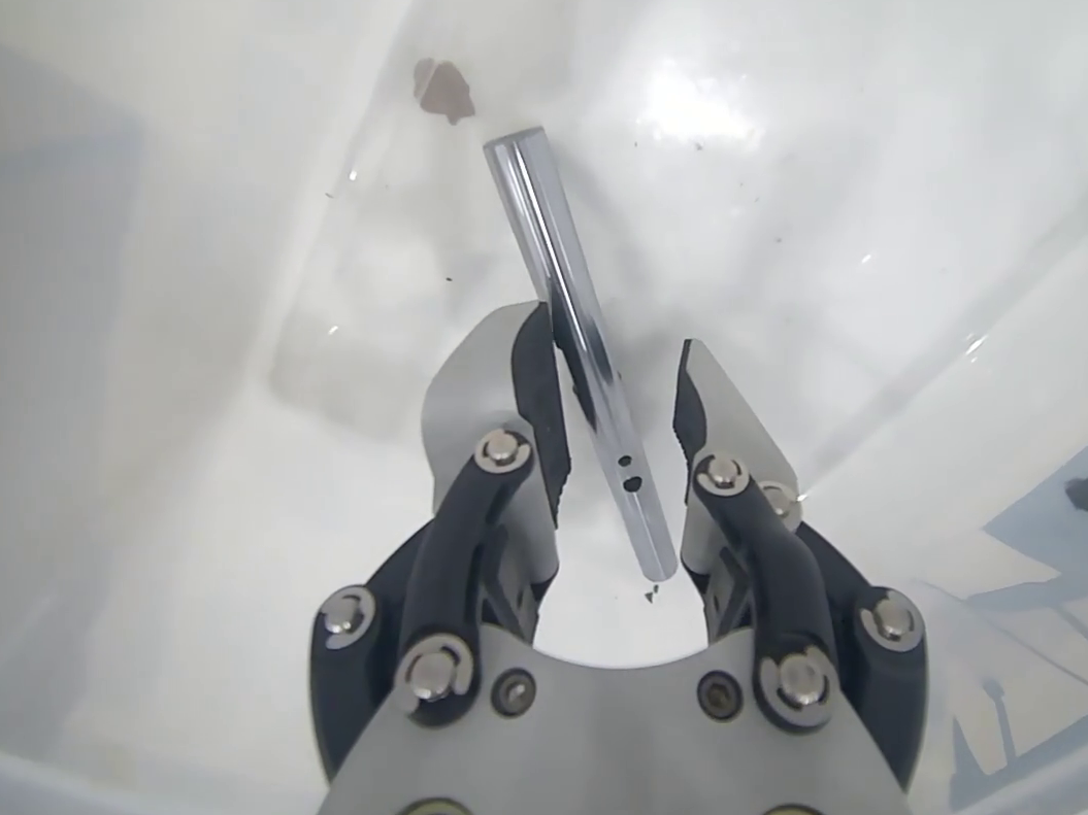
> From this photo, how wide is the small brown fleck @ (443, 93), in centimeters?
1.1 centimeters.
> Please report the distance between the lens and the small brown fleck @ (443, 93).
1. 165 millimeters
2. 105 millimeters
2
